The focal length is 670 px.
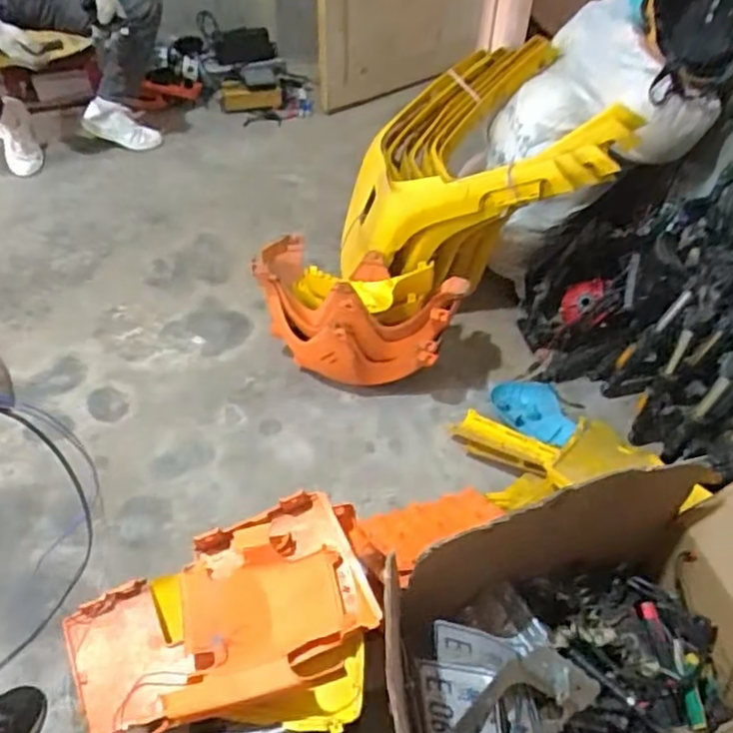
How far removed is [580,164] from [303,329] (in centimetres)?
67.6

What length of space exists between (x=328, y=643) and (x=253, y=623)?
0.354 ft

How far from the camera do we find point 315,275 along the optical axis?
1481mm

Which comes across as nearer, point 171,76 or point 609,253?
point 609,253

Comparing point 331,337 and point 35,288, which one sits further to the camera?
point 35,288

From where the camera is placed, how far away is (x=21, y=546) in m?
1.290

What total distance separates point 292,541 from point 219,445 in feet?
1.725

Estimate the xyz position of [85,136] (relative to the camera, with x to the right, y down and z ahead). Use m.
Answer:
(-0.951, -0.779, 2.281)

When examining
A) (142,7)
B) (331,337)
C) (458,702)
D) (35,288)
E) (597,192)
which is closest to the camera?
(458,702)

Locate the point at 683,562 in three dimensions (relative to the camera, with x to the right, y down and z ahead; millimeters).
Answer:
(475, 294, 1010)

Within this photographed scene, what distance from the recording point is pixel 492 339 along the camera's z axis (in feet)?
5.484

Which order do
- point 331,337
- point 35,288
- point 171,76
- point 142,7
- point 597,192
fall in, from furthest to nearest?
point 171,76
point 142,7
point 35,288
point 597,192
point 331,337

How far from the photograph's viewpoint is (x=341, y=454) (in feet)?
4.865

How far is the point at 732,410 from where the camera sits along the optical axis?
1260mm

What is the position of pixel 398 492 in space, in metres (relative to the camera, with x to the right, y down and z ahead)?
(0.069, 0.267, 1.426)

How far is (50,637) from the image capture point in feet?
3.818

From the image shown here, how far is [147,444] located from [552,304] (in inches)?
40.13

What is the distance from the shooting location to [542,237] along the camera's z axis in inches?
66.01

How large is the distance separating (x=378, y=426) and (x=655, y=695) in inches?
30.34

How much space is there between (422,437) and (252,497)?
392mm

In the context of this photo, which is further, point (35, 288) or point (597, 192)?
point (35, 288)

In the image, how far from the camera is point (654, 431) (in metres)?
1.509

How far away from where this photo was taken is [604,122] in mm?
1410
